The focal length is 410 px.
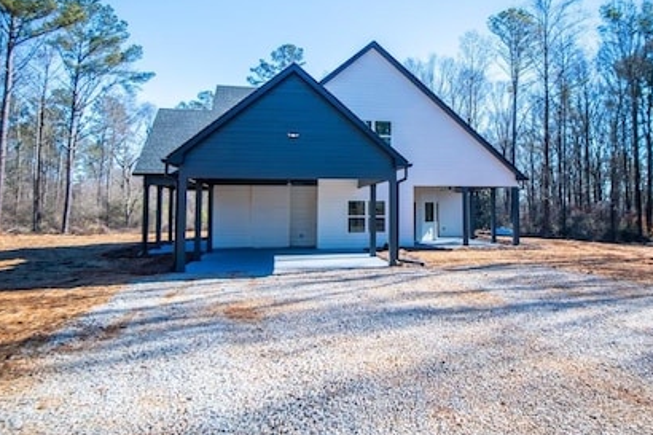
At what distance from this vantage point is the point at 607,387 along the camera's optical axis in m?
3.67

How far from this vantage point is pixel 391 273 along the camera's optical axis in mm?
10354

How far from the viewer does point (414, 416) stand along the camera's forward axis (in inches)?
129

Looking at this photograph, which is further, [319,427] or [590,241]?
[590,241]

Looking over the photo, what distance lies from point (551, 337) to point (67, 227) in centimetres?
2944

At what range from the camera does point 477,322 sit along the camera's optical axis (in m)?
5.89

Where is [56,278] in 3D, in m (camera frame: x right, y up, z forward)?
(-6.34, -1.39, 10.52)

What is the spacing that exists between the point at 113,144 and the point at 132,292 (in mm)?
32743

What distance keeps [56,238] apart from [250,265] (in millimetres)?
16282

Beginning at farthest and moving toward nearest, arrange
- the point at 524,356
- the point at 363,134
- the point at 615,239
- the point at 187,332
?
the point at 615,239, the point at 363,134, the point at 187,332, the point at 524,356

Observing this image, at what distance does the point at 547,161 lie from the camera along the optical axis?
77.6 feet

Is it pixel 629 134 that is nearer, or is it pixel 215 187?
pixel 215 187

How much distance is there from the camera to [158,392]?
3.95 metres

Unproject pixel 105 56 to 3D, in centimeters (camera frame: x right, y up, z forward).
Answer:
(-1382, 1032, 2684)

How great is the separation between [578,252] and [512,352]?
1313cm

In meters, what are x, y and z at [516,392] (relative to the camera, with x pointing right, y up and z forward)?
(1.72, -1.55, 3.62)

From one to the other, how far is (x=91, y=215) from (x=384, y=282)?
2841 centimetres

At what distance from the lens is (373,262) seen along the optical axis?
12.2 metres

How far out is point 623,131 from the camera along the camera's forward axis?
81.2 feet

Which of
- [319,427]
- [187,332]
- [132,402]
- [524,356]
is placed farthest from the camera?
[187,332]

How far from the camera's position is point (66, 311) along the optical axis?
7135 mm

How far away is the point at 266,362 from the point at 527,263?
999 centimetres

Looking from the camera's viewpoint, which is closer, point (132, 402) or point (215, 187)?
point (132, 402)
